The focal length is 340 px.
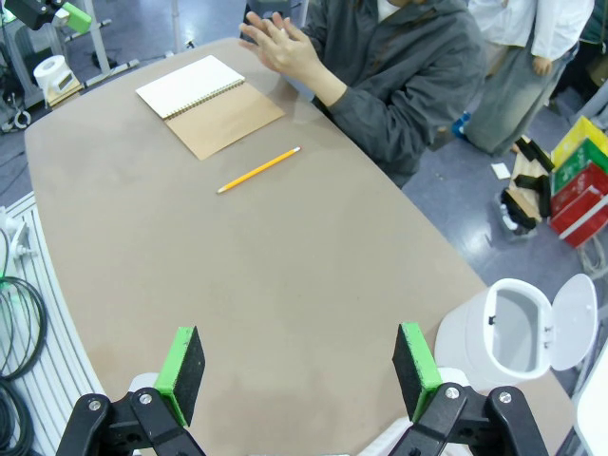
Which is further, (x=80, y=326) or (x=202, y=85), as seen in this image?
(x=202, y=85)

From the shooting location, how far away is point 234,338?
0.457m

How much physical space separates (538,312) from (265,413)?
400mm

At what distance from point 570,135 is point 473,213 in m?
1.237

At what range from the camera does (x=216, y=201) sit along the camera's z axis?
559 mm

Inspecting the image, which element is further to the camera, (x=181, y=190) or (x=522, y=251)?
(x=522, y=251)

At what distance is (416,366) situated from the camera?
0.340 feet

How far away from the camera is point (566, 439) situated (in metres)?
1.182

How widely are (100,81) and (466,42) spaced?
2325mm

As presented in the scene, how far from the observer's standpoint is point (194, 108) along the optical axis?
2.152 feet

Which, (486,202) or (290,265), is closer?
(290,265)

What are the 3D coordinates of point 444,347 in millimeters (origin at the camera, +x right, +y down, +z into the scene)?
(199, 157, 446)

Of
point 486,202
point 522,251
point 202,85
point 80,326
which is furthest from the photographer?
point 486,202

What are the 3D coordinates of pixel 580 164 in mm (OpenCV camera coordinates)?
(1860, -483, 1741)

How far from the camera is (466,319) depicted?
41.1 centimetres

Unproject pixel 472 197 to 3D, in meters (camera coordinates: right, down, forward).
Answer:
(0.987, -0.232, 1.846)

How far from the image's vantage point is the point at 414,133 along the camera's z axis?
0.644 m

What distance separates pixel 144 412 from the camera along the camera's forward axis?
8.0 centimetres

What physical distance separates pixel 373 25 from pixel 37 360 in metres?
0.942

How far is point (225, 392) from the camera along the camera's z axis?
1.377ft

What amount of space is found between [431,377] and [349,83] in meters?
0.725

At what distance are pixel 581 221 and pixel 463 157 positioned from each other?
2.909ft

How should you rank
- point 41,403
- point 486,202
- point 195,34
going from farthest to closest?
1. point 195,34
2. point 486,202
3. point 41,403
